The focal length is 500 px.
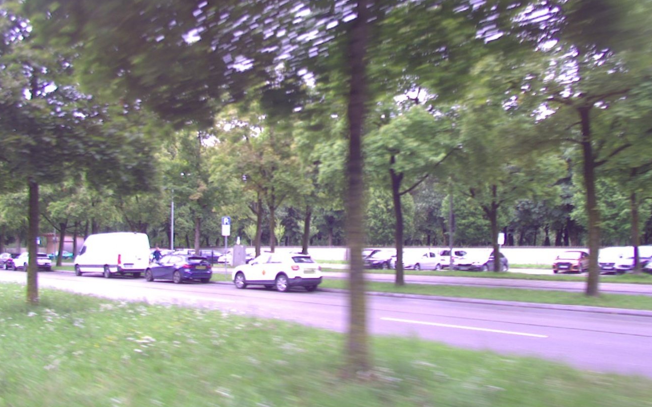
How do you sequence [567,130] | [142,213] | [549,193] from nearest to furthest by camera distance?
[567,130]
[549,193]
[142,213]

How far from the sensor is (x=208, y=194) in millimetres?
28640

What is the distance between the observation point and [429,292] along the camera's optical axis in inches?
717

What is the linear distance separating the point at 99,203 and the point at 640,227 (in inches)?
1394

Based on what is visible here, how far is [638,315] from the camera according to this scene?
41.7 feet

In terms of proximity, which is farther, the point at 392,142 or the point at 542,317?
the point at 392,142

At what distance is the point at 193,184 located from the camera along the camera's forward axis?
28.8 m

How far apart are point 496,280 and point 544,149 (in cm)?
848

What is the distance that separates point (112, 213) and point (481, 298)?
29.3m

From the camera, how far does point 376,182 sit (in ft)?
77.5

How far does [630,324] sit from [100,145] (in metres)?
11.6

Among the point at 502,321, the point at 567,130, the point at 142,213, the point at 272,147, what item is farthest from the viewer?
the point at 142,213

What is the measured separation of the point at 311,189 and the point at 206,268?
661 centimetres

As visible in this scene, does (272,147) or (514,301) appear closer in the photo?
(514,301)

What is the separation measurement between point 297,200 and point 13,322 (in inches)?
869

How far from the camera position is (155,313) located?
8.93 metres

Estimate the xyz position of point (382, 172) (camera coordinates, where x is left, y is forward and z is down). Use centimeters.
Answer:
(-186, 1647, -98)

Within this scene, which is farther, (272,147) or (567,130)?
(272,147)

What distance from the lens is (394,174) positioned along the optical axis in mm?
19926

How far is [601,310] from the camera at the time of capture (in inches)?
524

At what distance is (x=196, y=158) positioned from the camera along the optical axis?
2900cm

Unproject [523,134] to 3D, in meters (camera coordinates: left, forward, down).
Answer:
(-6.21, 15.72, -2.09)

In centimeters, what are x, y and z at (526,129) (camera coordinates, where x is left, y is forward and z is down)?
(-626, 1561, -223)
